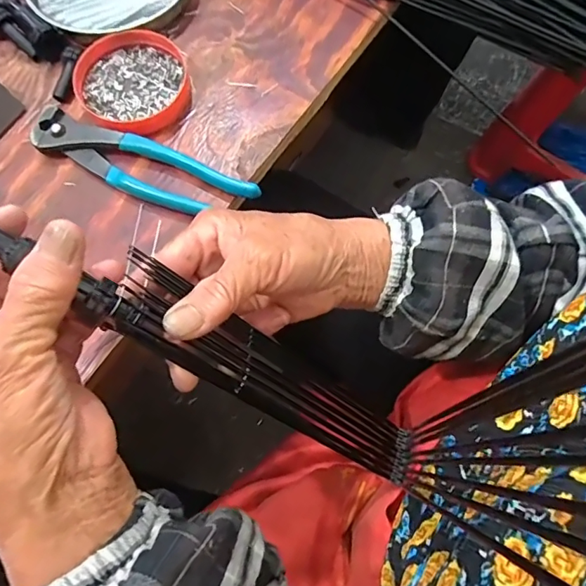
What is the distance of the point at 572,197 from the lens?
304mm

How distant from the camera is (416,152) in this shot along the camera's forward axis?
49.47 inches

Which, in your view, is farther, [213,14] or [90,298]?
[213,14]

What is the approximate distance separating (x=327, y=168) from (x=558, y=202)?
981 millimetres

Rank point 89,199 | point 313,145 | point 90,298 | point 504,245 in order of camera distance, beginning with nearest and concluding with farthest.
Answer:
point 90,298 < point 504,245 < point 89,199 < point 313,145

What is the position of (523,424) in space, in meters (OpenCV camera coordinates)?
(0.115, 0.065, 0.237)

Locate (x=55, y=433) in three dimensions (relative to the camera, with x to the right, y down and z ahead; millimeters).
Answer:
(-89, 53, 180)

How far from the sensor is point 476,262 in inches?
10.64

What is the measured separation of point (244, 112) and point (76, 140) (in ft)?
0.393

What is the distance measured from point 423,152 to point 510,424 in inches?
44.12

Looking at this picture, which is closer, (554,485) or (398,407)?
(554,485)

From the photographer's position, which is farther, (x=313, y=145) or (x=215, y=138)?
(x=313, y=145)

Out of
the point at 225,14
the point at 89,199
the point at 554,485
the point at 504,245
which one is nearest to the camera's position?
the point at 554,485

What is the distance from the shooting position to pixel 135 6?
0.381 meters

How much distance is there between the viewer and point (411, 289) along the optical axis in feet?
0.925

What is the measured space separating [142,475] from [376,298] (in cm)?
43.0

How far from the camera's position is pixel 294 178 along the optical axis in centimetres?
51.3

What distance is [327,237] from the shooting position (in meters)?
0.265

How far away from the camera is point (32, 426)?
17.4 centimetres

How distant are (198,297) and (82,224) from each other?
14.0 cm

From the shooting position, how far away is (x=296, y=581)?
0.415 metres

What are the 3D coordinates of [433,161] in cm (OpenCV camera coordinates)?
(37.1, -34.5, 125.8)

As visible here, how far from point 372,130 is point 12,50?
99.4 cm
